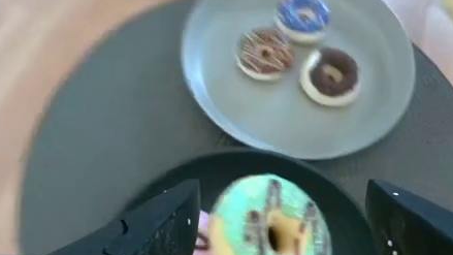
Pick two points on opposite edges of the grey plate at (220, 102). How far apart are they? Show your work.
Real size ≈ 19.7 cm
Edges: (182, 62), (413, 62)
Size in pixels = 413 - 182 = 231 px
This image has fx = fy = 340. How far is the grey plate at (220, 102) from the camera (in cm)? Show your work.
Distance = focal length * real size / size in pixels = 340 * 19.7 / 231 = 29.0 cm
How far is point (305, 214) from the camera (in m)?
0.216
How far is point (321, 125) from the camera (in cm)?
28.0
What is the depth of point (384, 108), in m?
0.279
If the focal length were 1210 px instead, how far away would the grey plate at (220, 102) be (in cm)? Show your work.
Distance = focal length * real size / size in pixels = 1210 * 19.7 / 231 = 103.2 cm
